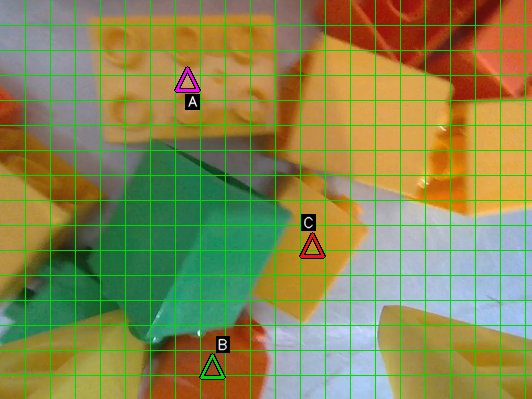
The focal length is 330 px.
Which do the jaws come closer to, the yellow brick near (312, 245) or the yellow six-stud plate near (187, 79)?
The yellow brick
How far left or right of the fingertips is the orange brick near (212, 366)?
Left 1.5 centimeters
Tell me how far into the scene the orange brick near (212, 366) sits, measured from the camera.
9.6 centimeters
